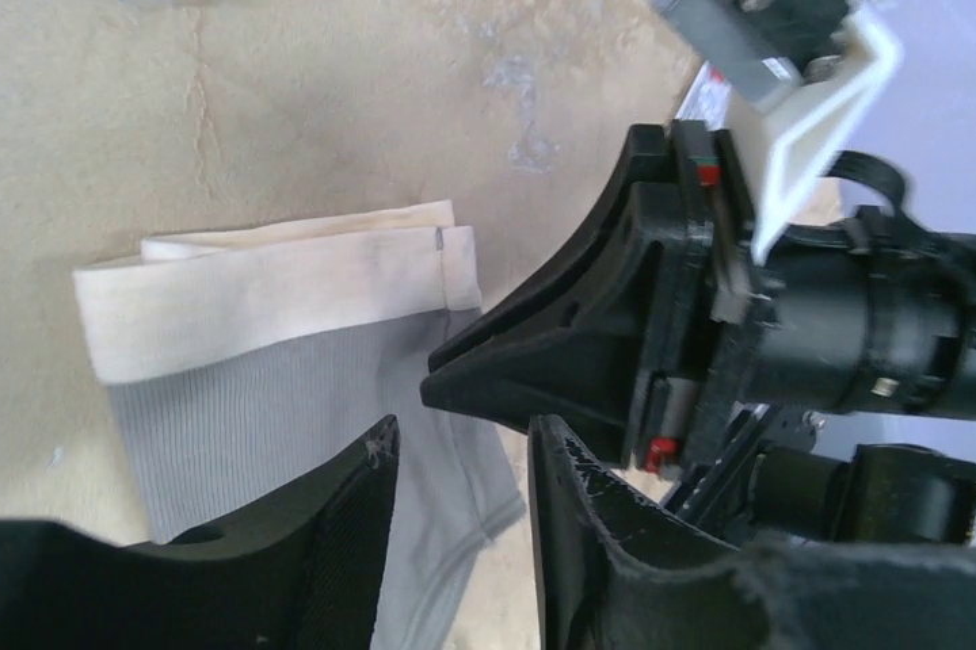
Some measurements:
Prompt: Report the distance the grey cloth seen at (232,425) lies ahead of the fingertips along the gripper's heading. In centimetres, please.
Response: 3.7 cm from the fingertips.

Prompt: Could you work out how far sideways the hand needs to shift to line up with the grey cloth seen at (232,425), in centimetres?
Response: Roughly 9.3 cm to the left.

